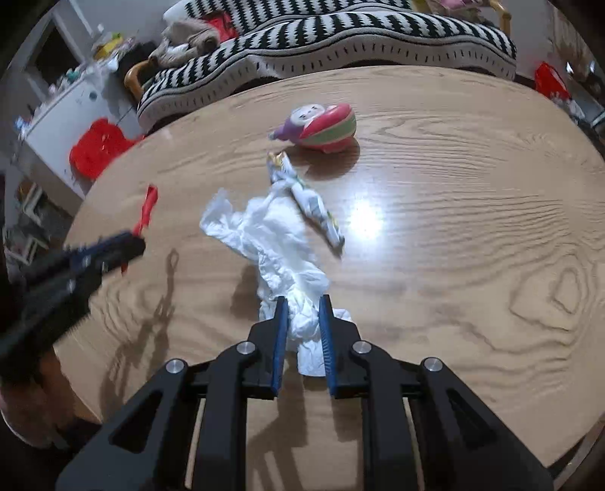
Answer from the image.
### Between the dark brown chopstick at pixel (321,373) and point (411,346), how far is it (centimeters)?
not in this picture

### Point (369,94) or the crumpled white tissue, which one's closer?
the crumpled white tissue

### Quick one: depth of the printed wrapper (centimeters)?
17.6 cm

